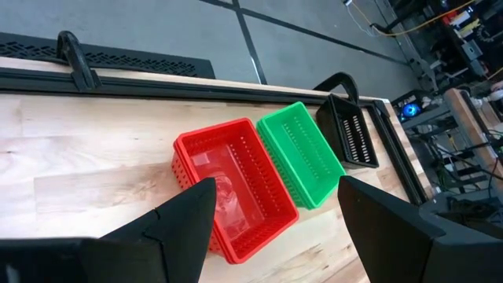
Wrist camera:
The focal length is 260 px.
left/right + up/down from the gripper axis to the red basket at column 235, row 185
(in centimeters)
3.8 centimeters left / 12.6 centimeters down
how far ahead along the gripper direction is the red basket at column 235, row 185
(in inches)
9.1 inches
